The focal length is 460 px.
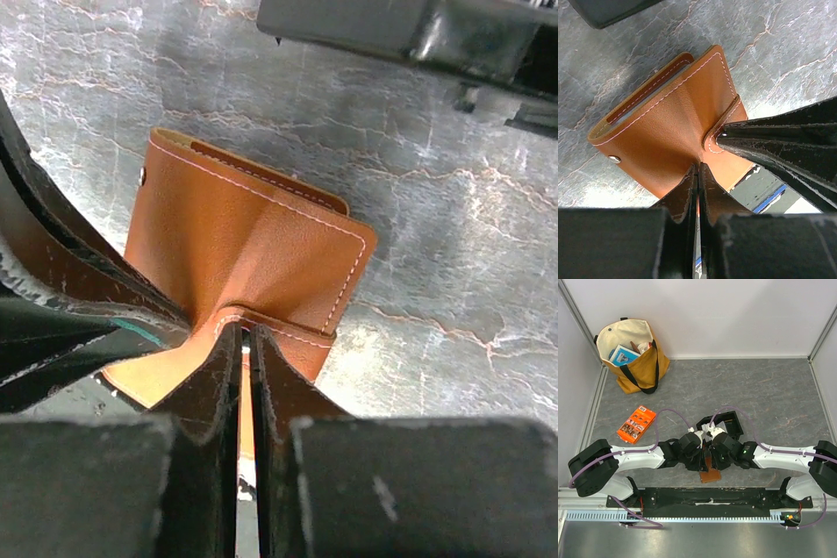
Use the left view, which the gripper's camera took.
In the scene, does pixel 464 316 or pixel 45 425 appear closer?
pixel 45 425

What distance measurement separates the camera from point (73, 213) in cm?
11.1

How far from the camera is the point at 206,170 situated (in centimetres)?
14.1

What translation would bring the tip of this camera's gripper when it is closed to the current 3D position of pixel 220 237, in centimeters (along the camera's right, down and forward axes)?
(-0.8, -3.1, -0.2)

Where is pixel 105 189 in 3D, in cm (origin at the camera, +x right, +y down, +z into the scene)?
(-6.7, -3.5, 17.2)

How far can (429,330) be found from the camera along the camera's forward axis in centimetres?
15.6

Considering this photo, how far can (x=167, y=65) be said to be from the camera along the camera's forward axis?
15.0cm

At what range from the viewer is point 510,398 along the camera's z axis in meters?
0.156

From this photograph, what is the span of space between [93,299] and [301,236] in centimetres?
6.4

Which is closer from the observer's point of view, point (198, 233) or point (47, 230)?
point (47, 230)

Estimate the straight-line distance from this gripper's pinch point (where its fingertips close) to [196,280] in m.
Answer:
0.025

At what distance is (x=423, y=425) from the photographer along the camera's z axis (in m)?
0.034

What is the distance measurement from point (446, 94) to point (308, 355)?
0.292ft

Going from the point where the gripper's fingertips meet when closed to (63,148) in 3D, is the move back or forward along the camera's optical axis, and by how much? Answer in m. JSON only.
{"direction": "forward", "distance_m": 0.023}

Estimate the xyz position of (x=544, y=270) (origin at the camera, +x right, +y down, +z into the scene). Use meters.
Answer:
(0.079, -0.003, 0.140)

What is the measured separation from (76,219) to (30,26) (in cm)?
9.8

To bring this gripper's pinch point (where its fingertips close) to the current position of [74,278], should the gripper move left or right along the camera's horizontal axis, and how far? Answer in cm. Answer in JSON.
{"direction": "left", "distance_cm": 3.3}

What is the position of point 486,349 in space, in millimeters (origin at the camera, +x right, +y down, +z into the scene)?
(68, 23, 152)

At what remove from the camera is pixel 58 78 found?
0.162 m

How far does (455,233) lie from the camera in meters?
0.143

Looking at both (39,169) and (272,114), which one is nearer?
(39,169)

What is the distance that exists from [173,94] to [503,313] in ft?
0.424

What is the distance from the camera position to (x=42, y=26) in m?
0.157

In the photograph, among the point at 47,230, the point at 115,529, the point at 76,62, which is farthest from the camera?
the point at 76,62

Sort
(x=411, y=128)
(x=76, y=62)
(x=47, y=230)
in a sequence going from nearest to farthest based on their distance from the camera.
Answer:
(x=47, y=230), (x=411, y=128), (x=76, y=62)

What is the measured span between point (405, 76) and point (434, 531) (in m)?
0.129

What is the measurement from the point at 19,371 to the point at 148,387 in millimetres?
75
